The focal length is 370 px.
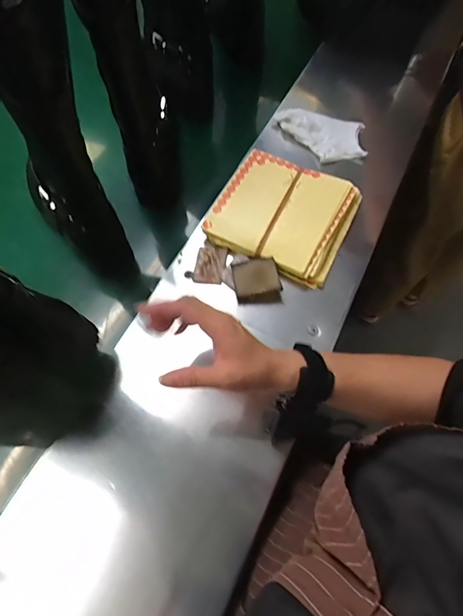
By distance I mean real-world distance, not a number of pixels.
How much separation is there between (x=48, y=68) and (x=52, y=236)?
325 millimetres

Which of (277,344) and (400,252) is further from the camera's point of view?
(400,252)

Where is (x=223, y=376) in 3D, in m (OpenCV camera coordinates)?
(-0.007, 0.063, 0.336)

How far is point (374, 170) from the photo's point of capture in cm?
107.9

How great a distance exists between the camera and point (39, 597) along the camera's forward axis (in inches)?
25.02

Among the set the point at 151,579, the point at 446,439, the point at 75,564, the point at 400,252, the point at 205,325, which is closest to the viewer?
the point at 446,439

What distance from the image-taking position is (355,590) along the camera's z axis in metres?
0.203

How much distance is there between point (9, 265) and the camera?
22.40 inches

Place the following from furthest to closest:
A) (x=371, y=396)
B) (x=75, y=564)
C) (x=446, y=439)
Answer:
1. (x=75, y=564)
2. (x=371, y=396)
3. (x=446, y=439)

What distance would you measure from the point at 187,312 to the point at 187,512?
42.2 centimetres

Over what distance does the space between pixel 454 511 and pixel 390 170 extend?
3.477 ft

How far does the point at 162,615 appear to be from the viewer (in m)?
0.501

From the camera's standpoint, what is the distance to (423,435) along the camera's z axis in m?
0.266

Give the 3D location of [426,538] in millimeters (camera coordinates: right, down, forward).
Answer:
(107, 128, 204)

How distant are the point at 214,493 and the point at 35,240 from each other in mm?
500

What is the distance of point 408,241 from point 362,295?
0.914 feet

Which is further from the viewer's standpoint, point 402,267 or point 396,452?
point 402,267

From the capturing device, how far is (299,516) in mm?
390

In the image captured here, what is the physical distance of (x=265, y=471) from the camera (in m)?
0.629

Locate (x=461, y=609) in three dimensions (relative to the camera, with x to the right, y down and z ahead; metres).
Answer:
(0.103, 0.136, 0.166)

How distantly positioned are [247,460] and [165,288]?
342mm

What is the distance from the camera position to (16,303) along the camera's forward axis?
309 millimetres

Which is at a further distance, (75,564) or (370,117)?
(370,117)
